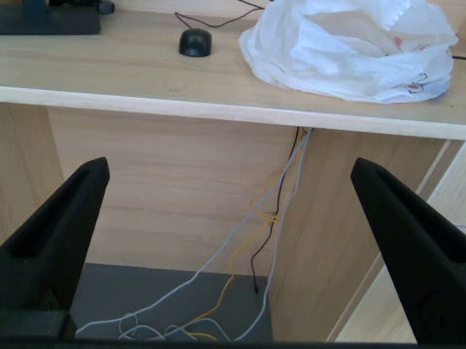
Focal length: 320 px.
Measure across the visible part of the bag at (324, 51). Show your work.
Actual size ~ 27.9 cm
Edge pixels: (242, 51), (449, 51)
Size in the image = 449 - 242 = 207 px
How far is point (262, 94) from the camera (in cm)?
39.4
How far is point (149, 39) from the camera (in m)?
0.547
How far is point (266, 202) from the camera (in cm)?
101.5
